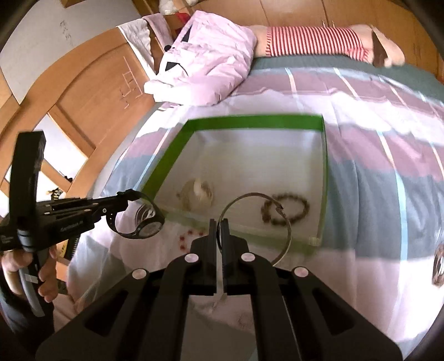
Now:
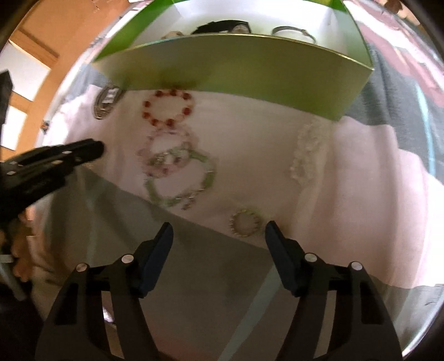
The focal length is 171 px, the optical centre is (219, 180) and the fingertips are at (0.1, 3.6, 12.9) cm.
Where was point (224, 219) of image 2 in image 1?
[233, 317]
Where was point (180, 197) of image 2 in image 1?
[207, 304]
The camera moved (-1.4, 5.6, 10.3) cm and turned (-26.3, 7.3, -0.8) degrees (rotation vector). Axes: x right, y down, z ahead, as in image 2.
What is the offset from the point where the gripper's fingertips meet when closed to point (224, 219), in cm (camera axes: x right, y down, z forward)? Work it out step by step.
In image 1: (233, 317)
Lens distortion: too large to triangulate
Depth ≈ 13.0 cm
Right of the camera = (x - centre x) × depth / focal length = (224 - 219) × 13.0 / 171 = 0.4 cm
Down from the camera = (y - centre y) × depth / focal length = (219 - 180) × 13.0 / 171 = 3.0 cm
From the fingertips = (right, down, depth) - fingertips = (0.4, 3.0, 13.0) - (0.1, 3.6, 12.9) = (0.3, -0.6, 0.1) cm
Between the fingers? yes
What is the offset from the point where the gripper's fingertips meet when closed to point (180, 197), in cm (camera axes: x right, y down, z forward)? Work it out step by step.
In image 1: (207, 304)
Lens distortion: too large to triangulate
Depth ≈ 14.2 cm
Right of the camera ≈ -3.4 cm
Down from the camera ≈ 1.4 cm
From the fingertips = (right, down, depth) - fingertips = (-3.4, 1.4, 14.2) - (0.1, 3.6, 12.9) = (-3.5, -2.2, 1.3) cm
Between the fingers? no
